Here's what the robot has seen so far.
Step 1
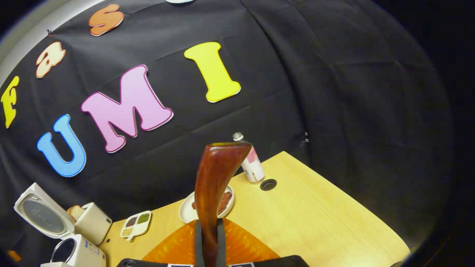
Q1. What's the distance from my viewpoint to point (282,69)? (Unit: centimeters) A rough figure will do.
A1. 76 centimetres.

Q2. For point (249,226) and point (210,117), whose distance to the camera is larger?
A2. Point (210,117).

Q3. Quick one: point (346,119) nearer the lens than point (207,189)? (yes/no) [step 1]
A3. No.

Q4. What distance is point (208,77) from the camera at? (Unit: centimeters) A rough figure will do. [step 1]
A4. 65 centimetres.

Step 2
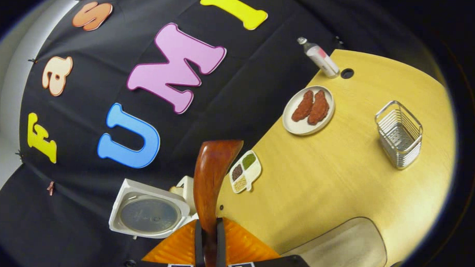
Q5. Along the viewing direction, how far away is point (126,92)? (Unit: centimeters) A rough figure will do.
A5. 55 centimetres.

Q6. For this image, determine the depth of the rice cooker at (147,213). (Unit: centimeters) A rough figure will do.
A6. 38 centimetres.

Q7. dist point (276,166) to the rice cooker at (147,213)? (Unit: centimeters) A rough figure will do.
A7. 43 centimetres.

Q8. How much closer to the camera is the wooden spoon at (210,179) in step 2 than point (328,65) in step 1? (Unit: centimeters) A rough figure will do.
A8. 44 centimetres.

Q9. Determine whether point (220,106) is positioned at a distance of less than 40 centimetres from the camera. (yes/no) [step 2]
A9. No.

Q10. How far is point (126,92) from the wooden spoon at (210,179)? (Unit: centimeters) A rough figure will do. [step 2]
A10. 67 centimetres.

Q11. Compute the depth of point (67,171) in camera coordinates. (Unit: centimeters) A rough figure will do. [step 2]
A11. 55 centimetres.

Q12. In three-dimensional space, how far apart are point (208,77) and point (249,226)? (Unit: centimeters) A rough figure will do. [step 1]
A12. 62 centimetres.

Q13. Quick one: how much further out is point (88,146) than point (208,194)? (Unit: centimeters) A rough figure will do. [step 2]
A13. 48 centimetres.

